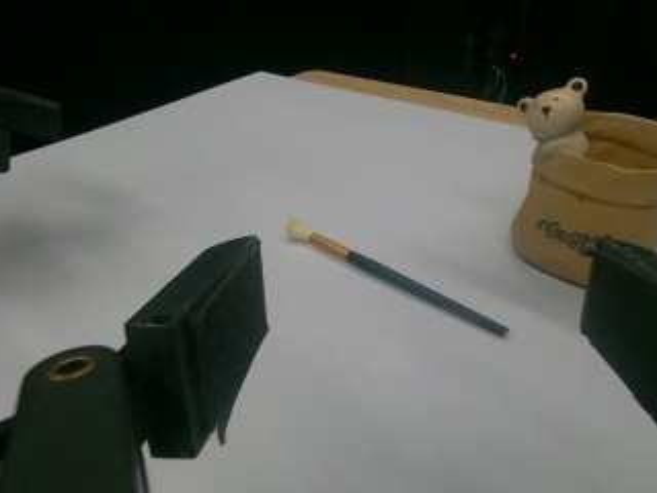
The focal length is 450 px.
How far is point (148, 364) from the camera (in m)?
0.07
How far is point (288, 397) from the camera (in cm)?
21.0
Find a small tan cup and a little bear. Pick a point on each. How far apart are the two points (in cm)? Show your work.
Small tan cup: at (604, 192), depth ≈ 21.5 cm
Little bear: at (553, 111), depth ≈ 21.6 cm
Offset in the image plane ≈ 4.6 cm
Depth offset = 21.6 − 21.5 = 0.1 cm
Total distance = √(offset in the image plane² + depth offset²) = √(4.6² + 0.1²) = 4.6 cm
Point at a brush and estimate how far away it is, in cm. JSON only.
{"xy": [300, 231], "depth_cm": 30.3}
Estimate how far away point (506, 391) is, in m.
0.20
